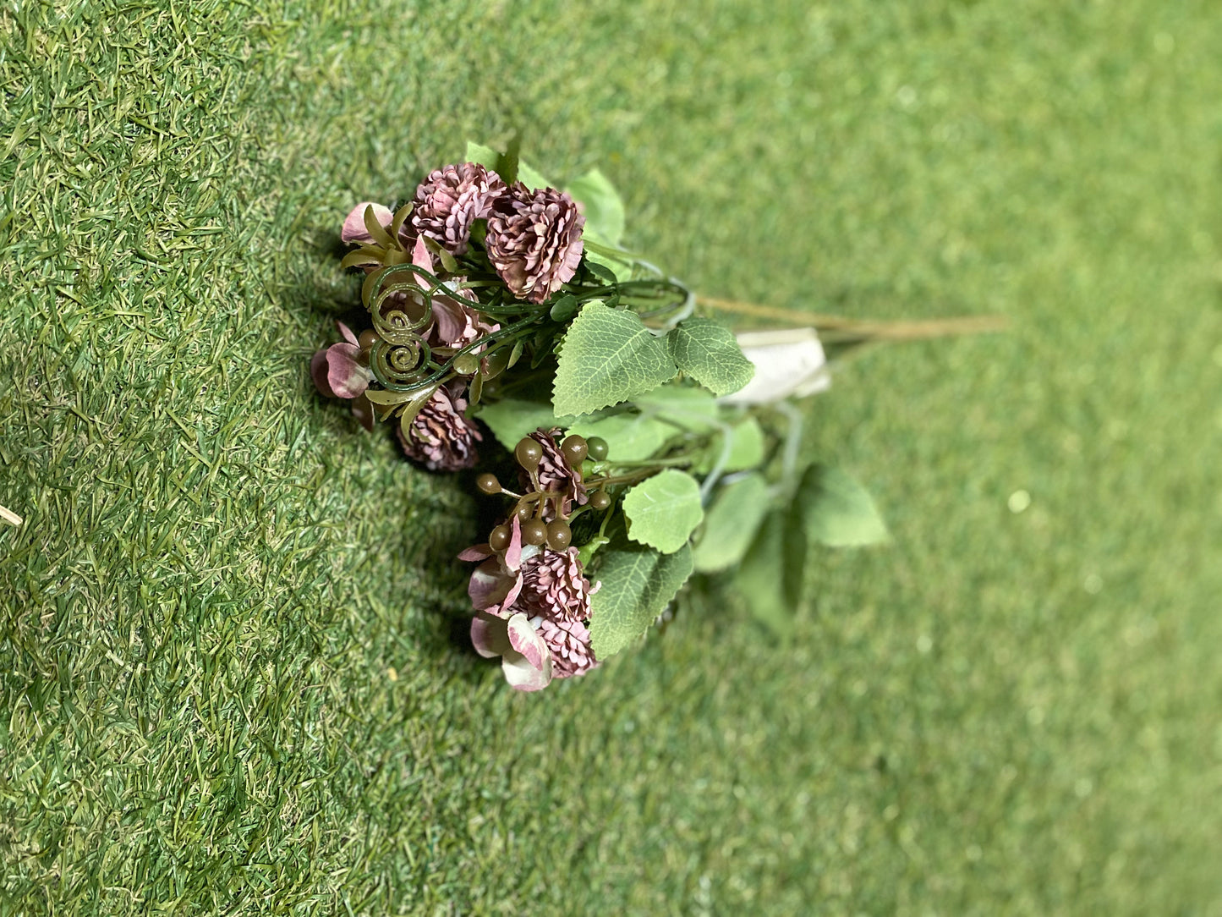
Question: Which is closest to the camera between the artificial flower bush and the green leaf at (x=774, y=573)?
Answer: The artificial flower bush

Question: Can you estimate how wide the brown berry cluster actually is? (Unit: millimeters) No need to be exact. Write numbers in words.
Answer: Forty-one millimetres

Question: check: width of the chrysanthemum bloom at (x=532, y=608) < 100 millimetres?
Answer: Yep

